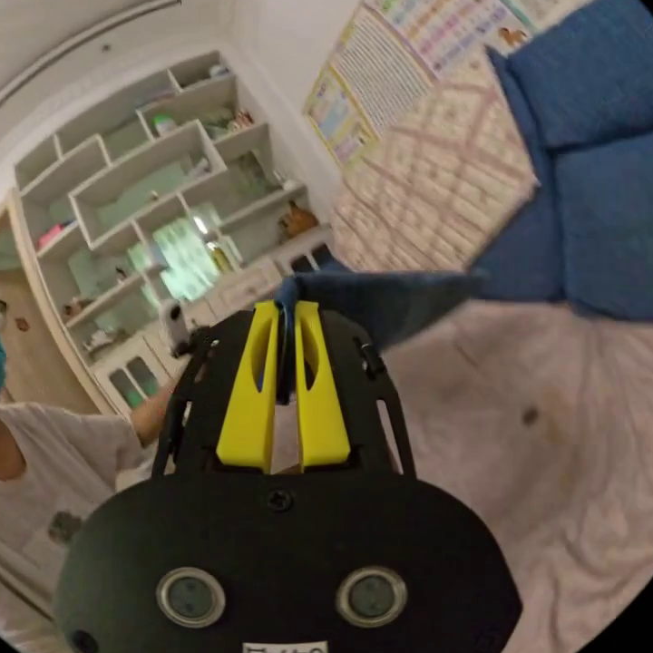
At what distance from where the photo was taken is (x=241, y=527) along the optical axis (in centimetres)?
4.2

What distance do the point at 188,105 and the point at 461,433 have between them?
313.1 centimetres

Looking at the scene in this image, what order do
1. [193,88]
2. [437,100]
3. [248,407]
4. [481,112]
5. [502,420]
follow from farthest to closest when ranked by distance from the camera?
[193,88], [437,100], [481,112], [502,420], [248,407]

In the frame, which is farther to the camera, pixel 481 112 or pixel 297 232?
pixel 297 232

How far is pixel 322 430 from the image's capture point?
6.8 centimetres

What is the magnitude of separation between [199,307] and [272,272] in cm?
72.7

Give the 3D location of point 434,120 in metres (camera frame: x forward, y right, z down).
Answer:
(0.488, 0.293, -0.512)

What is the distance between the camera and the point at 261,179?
250.4 cm

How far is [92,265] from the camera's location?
2108 mm

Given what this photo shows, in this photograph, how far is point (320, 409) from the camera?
7.3 cm

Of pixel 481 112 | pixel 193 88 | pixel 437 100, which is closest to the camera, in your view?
pixel 481 112

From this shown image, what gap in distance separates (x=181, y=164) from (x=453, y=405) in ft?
10.270

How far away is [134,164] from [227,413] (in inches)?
112.21

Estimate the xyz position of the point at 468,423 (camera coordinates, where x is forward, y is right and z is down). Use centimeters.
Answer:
(28.0, 17.6, 12.0)

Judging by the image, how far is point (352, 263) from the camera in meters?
1.460

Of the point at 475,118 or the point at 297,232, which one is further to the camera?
the point at 297,232

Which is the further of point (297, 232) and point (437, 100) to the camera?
point (297, 232)

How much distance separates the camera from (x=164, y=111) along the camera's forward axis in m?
1.583

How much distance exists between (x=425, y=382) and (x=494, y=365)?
93 millimetres

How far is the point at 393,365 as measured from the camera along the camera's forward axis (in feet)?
1.209

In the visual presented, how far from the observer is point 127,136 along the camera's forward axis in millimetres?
1737

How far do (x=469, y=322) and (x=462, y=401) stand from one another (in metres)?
0.105

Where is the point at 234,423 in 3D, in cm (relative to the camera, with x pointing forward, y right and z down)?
(6.6, -2.5, 2.7)
